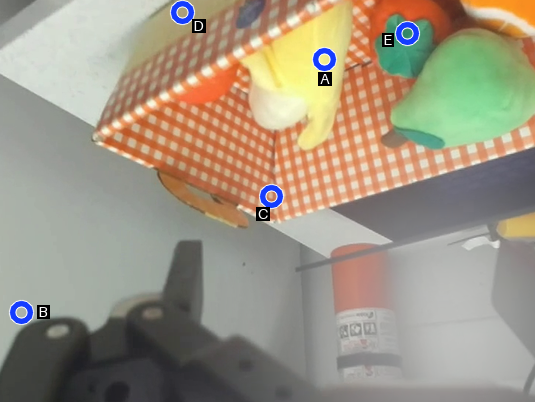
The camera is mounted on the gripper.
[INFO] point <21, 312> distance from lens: 0.488 m
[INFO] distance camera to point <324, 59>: 0.312 m
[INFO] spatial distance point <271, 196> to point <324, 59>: 0.148 m
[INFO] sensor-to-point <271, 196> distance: 0.434 m
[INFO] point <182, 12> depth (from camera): 0.317 m
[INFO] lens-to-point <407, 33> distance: 0.321 m
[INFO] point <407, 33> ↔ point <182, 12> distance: 0.133 m
